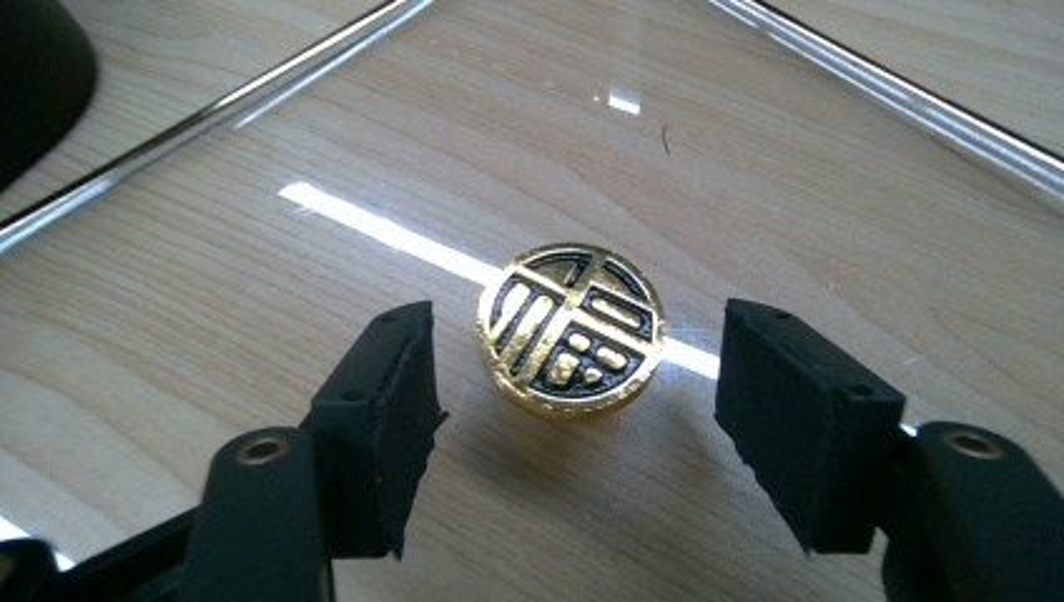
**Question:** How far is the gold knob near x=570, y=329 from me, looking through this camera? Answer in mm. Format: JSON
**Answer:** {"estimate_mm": 104}

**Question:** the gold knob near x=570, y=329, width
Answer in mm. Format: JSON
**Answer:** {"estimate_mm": 34}

